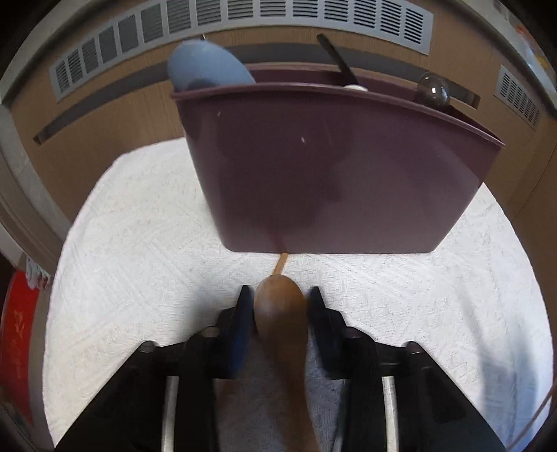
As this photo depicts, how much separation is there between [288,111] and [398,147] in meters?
0.050

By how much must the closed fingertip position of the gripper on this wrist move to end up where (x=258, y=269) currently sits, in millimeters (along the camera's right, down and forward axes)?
(-13, -12, 8)

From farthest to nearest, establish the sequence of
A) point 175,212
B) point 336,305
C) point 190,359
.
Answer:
point 175,212 → point 336,305 → point 190,359

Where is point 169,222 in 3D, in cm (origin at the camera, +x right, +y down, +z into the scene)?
(-9.3, -1.1, 16.4)

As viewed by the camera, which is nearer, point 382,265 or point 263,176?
point 263,176

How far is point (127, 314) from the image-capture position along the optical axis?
11.4 cm

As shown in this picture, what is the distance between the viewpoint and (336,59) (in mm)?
98

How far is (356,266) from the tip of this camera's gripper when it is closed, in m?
0.056

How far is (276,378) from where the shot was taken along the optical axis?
9.8cm

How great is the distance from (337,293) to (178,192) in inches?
6.52

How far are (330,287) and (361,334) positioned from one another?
54 mm

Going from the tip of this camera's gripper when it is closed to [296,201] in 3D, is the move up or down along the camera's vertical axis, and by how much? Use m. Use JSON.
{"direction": "up", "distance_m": 0.052}

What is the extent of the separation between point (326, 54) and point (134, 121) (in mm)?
287

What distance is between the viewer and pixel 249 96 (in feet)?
0.215

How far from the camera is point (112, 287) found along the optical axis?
0.411ft

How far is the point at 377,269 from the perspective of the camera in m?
0.138

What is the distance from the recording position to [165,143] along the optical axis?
25.5cm

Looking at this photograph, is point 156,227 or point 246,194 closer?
point 246,194

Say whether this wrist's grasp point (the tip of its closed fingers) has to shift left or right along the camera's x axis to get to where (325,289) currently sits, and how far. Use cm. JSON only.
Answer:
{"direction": "right", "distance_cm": 3.0}

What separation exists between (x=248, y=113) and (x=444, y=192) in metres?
0.111

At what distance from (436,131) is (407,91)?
0.264 ft

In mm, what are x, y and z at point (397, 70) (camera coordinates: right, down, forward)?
(168, -235, 201)

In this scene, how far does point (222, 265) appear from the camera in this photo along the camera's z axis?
141 mm

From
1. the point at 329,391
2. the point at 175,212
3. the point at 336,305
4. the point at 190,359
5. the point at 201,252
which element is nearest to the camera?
the point at 190,359

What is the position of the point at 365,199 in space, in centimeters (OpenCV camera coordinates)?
(4.4, -1.8, 10.4)

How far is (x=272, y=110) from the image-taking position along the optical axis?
0.070 meters
